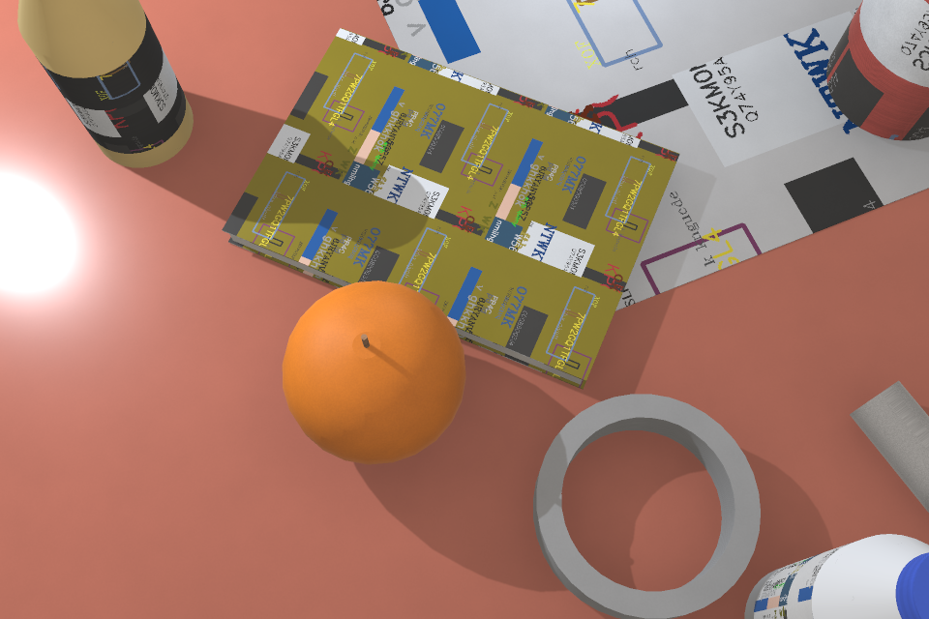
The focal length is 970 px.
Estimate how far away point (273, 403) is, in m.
0.47
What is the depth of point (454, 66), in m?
0.53
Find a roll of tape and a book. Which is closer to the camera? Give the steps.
Roll of tape: at (721, 471), depth ≈ 43.4 cm
Book: at (458, 201), depth ≈ 48.6 cm
Comparison: 43.4 < 48.6
Closer to the camera: roll of tape
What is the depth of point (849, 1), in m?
0.55
